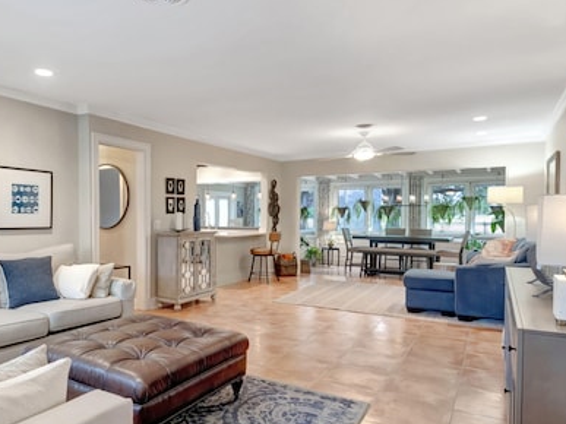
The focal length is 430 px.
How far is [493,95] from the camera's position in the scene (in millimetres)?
4687

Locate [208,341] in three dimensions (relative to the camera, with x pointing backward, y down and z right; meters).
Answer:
(-2.68, 0.82, -0.48)

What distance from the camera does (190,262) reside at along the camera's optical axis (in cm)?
563

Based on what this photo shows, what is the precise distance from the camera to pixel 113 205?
18.9 feet

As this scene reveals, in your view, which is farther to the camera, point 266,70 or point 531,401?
point 266,70

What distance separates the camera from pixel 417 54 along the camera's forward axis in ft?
11.0

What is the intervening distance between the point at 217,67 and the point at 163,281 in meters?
3.11

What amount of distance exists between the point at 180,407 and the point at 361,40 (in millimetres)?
2567

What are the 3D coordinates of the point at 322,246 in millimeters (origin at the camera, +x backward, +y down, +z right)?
(-11428, 888, 932)

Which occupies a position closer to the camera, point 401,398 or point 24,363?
point 24,363

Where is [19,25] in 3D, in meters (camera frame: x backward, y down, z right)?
(-2.46, -1.17, -1.64)

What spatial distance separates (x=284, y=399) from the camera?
116 inches

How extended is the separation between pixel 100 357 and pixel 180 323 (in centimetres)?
81

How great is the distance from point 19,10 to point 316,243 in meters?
9.97

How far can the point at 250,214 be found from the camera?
10.9 m

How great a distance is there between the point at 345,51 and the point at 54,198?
3170mm

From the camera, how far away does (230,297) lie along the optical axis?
21.0 feet

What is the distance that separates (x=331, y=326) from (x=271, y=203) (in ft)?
13.7

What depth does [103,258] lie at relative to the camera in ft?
18.9

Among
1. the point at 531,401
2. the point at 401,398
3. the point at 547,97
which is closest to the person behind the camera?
the point at 531,401

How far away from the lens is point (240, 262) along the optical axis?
803 centimetres

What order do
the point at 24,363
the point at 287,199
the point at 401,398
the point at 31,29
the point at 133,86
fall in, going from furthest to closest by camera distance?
the point at 287,199, the point at 133,86, the point at 401,398, the point at 31,29, the point at 24,363

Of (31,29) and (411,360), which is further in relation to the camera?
(411,360)
